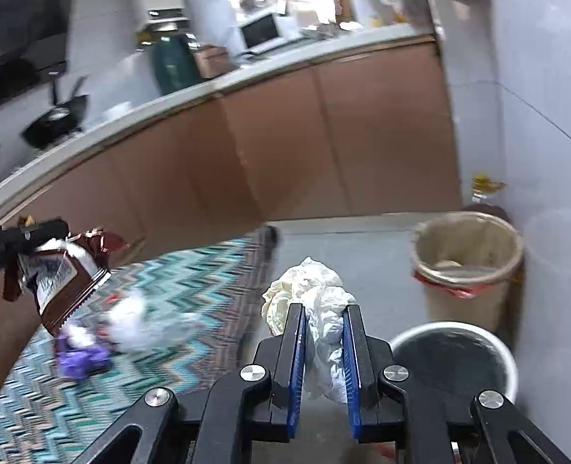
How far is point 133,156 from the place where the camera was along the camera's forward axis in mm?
906

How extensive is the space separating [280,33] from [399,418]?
1761 millimetres

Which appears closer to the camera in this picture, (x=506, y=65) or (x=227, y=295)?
(x=227, y=295)

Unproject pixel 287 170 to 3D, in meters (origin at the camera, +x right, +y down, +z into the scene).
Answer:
(0.007, -0.260, 1.299)

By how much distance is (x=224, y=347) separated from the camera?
0.345m

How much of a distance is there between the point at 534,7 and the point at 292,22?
1.421m

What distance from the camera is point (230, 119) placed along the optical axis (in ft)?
4.178

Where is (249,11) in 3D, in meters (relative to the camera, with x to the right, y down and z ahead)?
(-0.254, -1.286, 1.486)

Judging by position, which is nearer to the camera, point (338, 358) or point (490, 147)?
point (338, 358)

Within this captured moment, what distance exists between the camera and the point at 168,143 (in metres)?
1.030

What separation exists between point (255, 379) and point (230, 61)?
182.3 centimetres

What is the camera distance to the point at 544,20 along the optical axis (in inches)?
8.37

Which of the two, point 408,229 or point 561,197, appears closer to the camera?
point 561,197

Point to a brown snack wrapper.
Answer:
[60,279]

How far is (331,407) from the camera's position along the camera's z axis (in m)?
0.681

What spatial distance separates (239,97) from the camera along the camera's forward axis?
1197mm

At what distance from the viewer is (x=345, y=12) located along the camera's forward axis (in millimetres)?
1277

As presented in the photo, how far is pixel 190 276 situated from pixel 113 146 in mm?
597
